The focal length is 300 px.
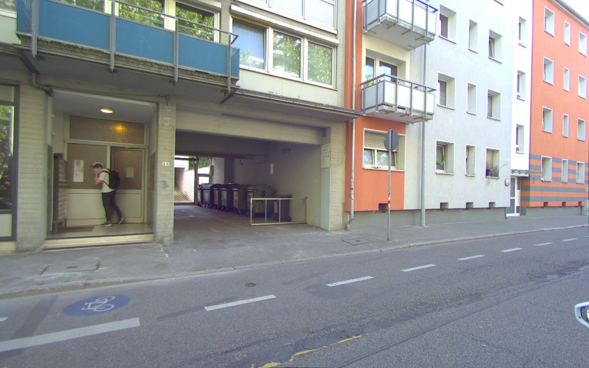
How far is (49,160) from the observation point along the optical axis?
6998 millimetres

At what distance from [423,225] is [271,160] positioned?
7083 millimetres

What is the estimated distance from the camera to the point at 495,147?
15.1 meters

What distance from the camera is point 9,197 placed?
239 inches

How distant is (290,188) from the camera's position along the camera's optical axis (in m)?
12.6

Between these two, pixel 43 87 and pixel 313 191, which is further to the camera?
pixel 313 191

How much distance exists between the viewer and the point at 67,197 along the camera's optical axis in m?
8.52

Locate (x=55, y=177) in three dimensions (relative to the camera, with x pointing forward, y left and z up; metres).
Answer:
(7.10, 5.69, 0.21)

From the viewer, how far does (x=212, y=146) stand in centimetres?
1322

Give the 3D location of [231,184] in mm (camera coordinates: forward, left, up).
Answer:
(16110, 3465, 106)

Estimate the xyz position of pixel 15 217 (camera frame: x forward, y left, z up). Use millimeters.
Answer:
(6093, 5675, -604)

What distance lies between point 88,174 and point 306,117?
664 cm

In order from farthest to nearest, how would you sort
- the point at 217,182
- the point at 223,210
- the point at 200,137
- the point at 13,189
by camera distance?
the point at 217,182, the point at 223,210, the point at 200,137, the point at 13,189

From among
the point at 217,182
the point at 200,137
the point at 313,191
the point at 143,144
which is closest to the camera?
the point at 143,144

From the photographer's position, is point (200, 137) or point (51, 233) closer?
point (51, 233)

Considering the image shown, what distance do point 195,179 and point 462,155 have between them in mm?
16463

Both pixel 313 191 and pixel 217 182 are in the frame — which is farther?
pixel 217 182

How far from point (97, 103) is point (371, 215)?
29.6 feet

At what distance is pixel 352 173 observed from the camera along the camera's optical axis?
1035 centimetres

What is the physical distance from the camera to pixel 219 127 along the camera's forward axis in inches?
344

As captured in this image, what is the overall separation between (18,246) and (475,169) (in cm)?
1630

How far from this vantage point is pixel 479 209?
48.2ft

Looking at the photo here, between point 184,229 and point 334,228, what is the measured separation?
4724mm
